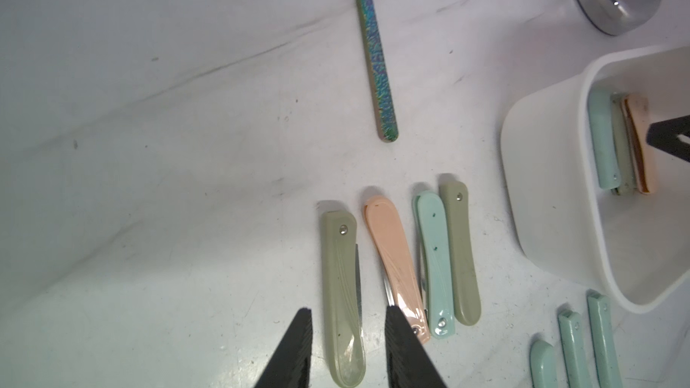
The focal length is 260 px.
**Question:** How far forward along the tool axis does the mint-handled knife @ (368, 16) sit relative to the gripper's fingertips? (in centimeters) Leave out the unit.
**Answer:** 13.3

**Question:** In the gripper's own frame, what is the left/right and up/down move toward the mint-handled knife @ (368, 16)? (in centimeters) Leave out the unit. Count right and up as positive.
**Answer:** +1.9, +9.9

